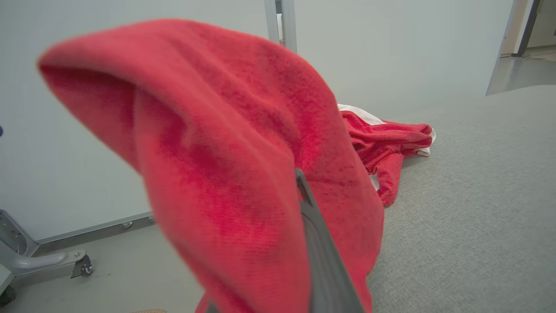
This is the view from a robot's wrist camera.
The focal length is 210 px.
1. Measure how far the spot at (109,218) and the spot at (371,88) are from each other. Report lengths in cm.
107.6 centimetres
2. Please tell me the depth of the spot at (99,160) as seen from the camera. Report lengths in cm.
65.3 centimetres
3. Distance, the spot at (425,219) to the spot at (497,254), in cm?
7.2 centimetres
4. how far away is the spot at (387,115) from the camera in this shot
Report lengths in cm.
88.7 centimetres
5. How far off is the spot at (497,254) from whoever took this picture, in cm?
21.1 centimetres
6. Range to the spot at (471,21), in cm?
79.6 centimetres
7. For this image, determine the depth of the spot at (371,88). Report lengths in cm.
81.1 centimetres
8. Give me the range from the camera to the spot at (425,219). Report lengths in cm.
26.2 centimetres
